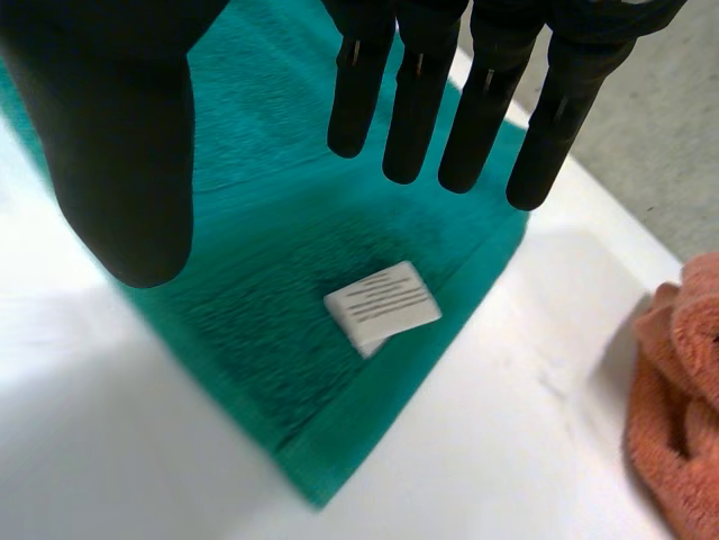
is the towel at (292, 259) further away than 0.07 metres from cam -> yep
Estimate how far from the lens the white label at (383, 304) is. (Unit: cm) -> 16.9 centimetres
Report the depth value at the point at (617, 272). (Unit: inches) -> 13.3 inches
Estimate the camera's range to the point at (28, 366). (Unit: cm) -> 10.1 centimetres
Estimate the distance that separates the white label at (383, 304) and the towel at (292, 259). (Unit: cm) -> 3.8 centimetres
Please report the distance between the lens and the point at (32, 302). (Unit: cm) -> 11.0 centimetres
